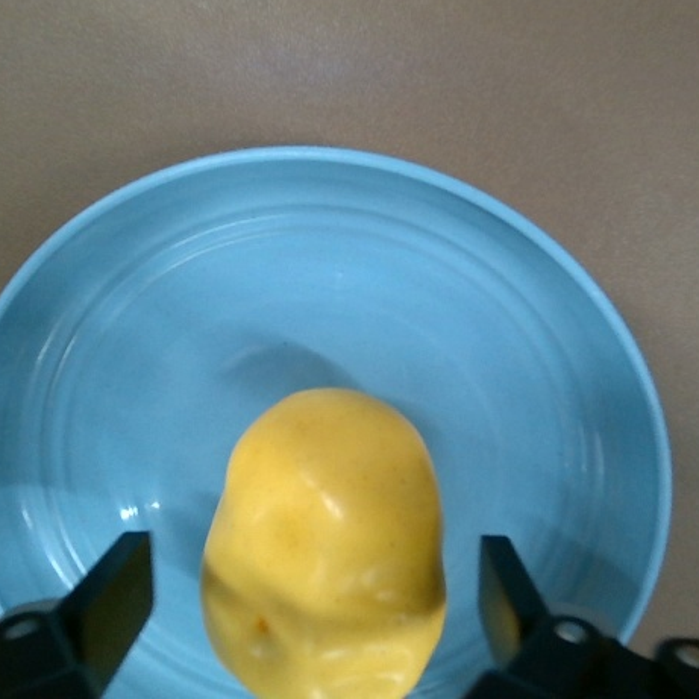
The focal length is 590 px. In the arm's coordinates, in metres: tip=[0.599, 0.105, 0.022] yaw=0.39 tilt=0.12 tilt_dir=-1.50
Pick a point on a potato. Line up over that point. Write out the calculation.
Potato: at (326, 563)
Going straight down, the gripper lands at: (321, 551)
Error right in the picture ≈ 0.005 m
Error up in the picture ≈ 0.016 m, after correcting for the viewing angle (in raw pixels, the point is below the landing spot)
Picture right, in the arm's axes = (cos(yaw), sin(yaw)) = (cos(0.39), sin(0.39)) = (0.925, 0.380)
Picture up, in the arm's axes = (-sin(yaw), cos(yaw)) = (-0.380, 0.925)
Move = error right × picture right + error up × picture up = 0.005 × (0.925, 0.380) + 0.016 × (-0.380, 0.925) = (-0.001, 0.017) m
New position = tip + move = (0.599, 0.105) + (-0.001, 0.017) = (0.598, 0.122) m
Length of the move = √((-0.001)² + 0.017²) = 0.017 m
Lined up to begin with (within 0.02 m)? 0.017 < 0.02, so yes
